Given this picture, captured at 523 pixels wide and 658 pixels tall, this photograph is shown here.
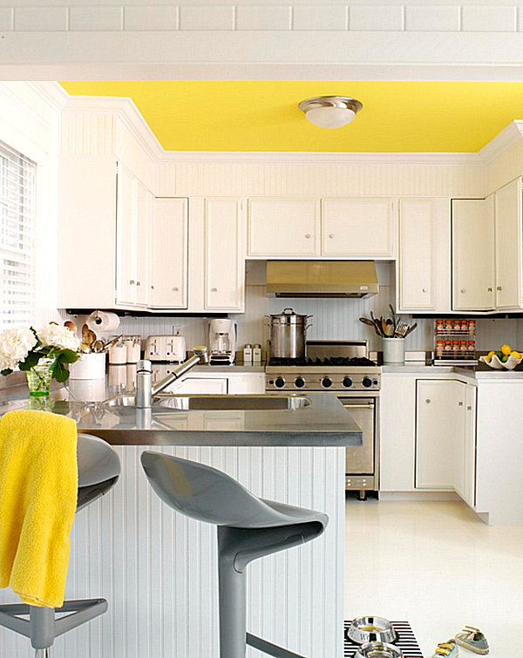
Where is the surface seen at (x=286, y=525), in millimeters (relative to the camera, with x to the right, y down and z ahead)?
(59, 472, 1643)

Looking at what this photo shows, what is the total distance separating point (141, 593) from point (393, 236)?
142 inches

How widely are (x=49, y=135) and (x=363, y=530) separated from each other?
9.74ft

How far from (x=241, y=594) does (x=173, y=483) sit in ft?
1.09

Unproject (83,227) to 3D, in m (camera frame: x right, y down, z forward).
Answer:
(-1.06, -0.61, 4.07)

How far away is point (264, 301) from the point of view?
18.1 ft

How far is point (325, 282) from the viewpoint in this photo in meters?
5.01

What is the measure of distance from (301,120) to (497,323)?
7.72 feet

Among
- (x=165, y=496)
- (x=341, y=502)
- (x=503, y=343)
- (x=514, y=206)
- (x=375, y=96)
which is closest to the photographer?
(x=165, y=496)

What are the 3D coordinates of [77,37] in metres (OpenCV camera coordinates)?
(-0.58, -0.91, 2.15)

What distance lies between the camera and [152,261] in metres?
5.14

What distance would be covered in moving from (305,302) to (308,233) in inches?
24.2

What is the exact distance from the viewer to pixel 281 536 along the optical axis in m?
1.63

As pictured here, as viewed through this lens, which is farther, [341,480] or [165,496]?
[341,480]

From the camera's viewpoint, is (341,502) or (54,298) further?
(54,298)

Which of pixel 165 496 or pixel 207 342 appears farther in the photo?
pixel 207 342

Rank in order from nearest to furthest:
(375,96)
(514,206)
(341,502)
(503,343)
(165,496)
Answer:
(165,496)
(341,502)
(375,96)
(514,206)
(503,343)

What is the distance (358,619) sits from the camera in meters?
2.87

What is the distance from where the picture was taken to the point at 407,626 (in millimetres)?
2873

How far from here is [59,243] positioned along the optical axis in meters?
4.08

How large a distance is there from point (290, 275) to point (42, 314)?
75.6 inches

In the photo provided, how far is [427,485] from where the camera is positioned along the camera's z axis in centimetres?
487

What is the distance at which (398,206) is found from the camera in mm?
5141
